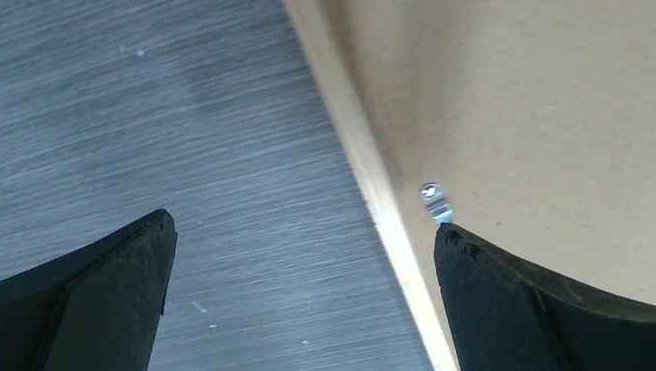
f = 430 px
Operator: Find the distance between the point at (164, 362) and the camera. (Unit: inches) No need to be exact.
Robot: 11
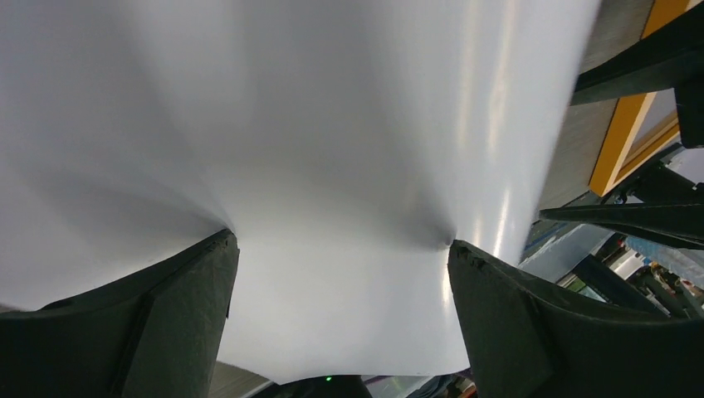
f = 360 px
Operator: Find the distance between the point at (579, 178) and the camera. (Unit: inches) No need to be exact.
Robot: 17
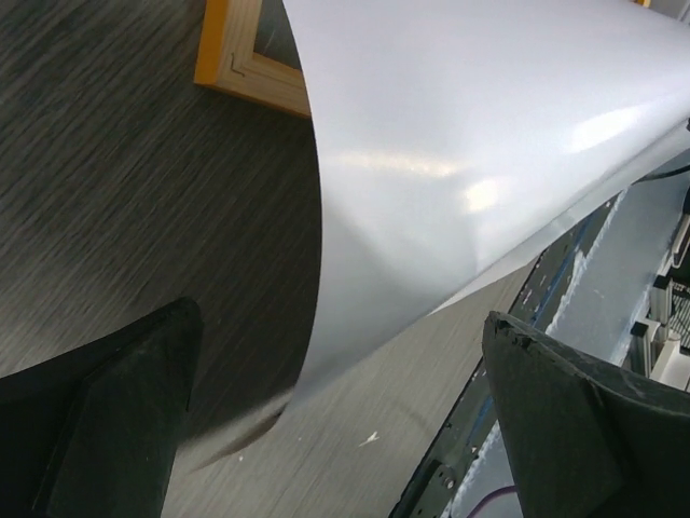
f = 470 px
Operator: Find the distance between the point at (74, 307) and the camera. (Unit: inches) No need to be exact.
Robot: 8
